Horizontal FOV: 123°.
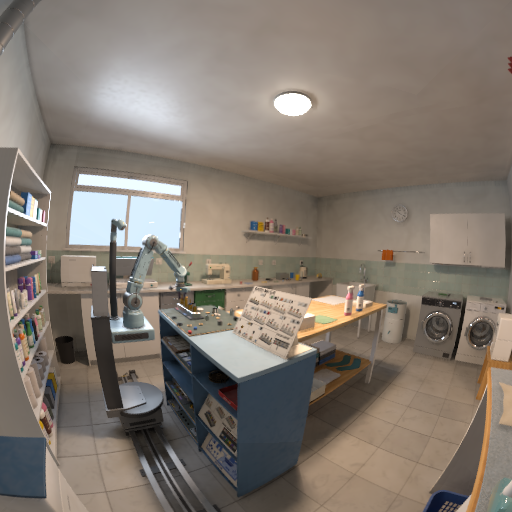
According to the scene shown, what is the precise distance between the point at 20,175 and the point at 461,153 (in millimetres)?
4004

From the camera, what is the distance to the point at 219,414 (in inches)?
42.50

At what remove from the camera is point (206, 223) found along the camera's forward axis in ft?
11.08

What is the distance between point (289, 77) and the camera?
1.33 meters

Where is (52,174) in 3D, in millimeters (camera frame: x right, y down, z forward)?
(-2437, -976, 1996)

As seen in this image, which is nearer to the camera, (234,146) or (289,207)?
(234,146)

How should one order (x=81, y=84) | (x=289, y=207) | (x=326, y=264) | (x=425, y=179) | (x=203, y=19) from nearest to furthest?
(x=203, y=19) < (x=81, y=84) < (x=425, y=179) < (x=289, y=207) < (x=326, y=264)

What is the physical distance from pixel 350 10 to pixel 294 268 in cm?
417.8

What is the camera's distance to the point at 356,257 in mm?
4199

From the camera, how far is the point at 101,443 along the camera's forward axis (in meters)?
1.02

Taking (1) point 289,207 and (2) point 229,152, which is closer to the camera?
(2) point 229,152

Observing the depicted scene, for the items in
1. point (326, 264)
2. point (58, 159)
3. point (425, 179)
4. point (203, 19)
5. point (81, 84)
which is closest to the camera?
point (203, 19)

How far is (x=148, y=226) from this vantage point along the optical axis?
114.36 inches

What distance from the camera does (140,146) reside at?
2.47 meters

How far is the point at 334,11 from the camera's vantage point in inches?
27.19

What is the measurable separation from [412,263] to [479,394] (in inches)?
94.71

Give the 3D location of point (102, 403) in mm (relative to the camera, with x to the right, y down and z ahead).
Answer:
(-1315, 1264, 1465)

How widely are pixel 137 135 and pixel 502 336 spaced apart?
4.22 metres

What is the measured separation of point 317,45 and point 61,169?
2924mm

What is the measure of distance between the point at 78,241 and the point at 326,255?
14.263 ft

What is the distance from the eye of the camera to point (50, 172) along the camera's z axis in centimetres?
197.5

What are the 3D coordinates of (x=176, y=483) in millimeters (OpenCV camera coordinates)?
(-450, 1288, 853)

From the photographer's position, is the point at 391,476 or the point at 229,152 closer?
the point at 391,476
